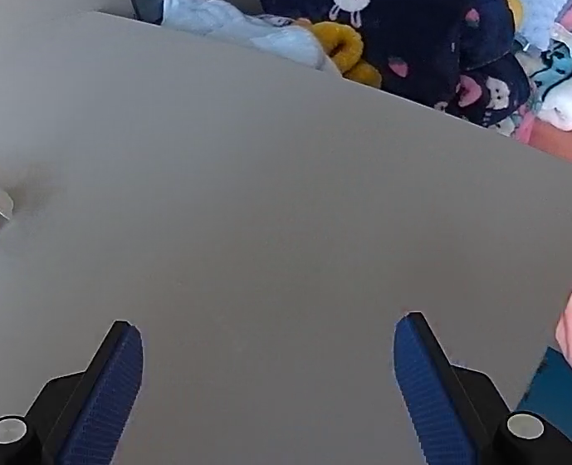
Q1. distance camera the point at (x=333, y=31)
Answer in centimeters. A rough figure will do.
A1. ~45 centimeters.

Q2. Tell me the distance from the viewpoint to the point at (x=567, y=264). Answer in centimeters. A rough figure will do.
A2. ~21 centimeters.

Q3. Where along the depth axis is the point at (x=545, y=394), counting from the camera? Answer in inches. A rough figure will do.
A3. ~34 inches.

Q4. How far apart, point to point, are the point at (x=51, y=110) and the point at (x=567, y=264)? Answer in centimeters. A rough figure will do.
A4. ~36 centimeters.

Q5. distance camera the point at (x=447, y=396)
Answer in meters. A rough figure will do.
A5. ~0.09 meters.

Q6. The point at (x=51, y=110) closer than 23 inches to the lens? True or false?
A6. True.

